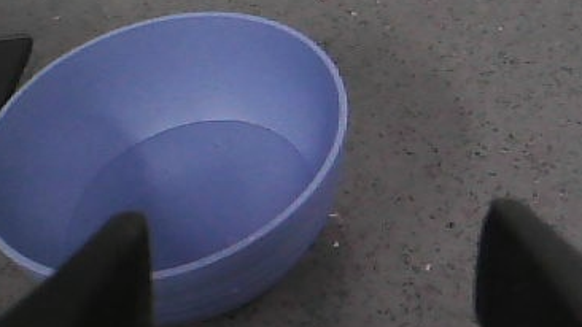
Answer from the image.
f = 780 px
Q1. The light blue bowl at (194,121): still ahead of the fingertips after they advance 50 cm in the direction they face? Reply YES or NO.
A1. NO

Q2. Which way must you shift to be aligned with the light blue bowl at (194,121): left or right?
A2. left

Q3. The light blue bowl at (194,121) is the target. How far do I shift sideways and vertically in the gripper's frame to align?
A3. left: 6.1 cm, down: 10.3 cm

